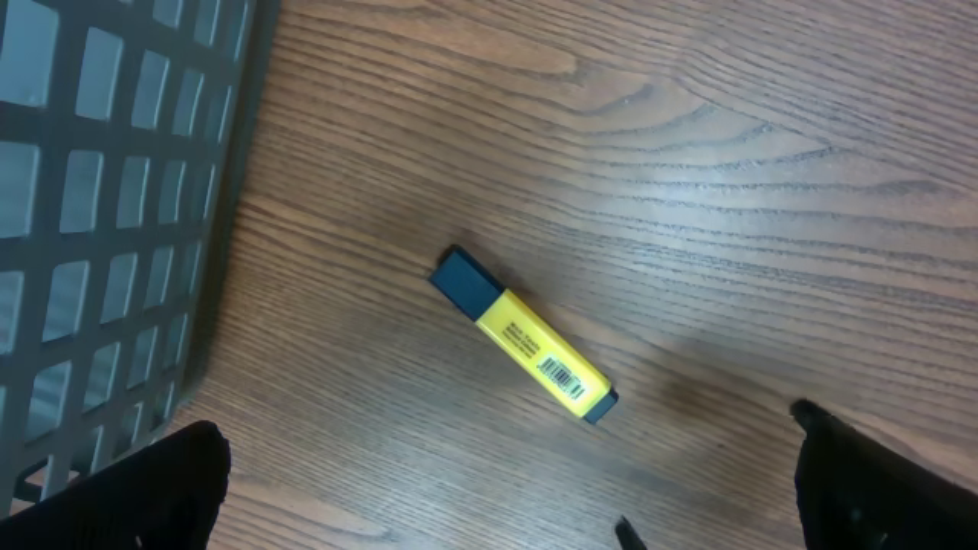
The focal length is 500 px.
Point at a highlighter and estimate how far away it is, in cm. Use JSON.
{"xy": [521, 333], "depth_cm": 25.2}
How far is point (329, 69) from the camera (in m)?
0.260
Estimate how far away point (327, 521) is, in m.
0.296
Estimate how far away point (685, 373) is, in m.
0.264
